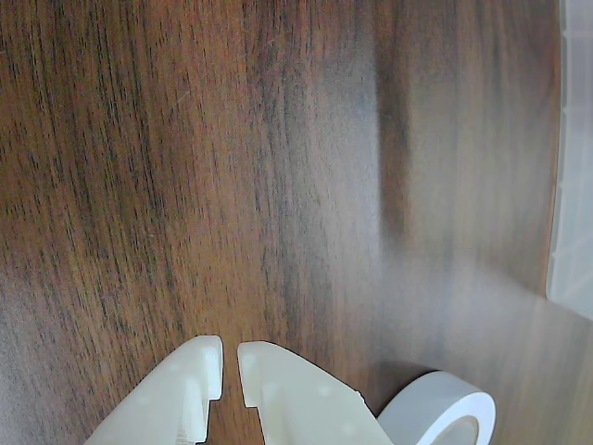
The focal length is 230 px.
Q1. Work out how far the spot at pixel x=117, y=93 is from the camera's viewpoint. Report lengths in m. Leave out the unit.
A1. 0.119

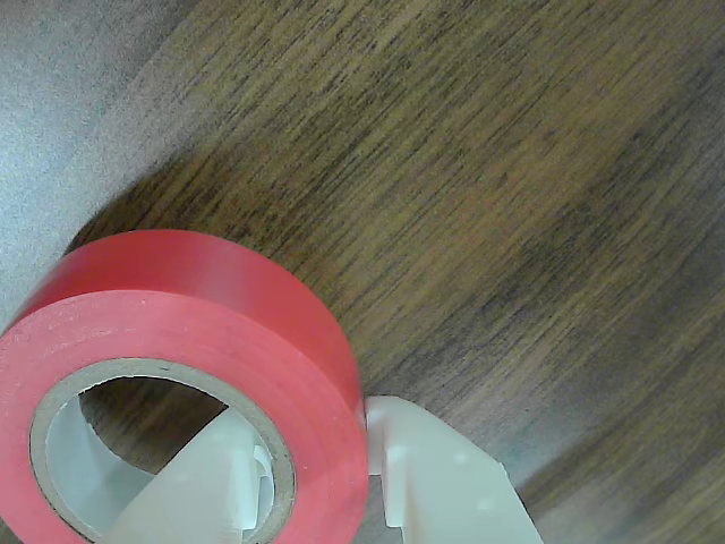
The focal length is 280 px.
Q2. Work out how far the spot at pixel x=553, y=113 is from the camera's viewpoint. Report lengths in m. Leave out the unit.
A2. 0.109

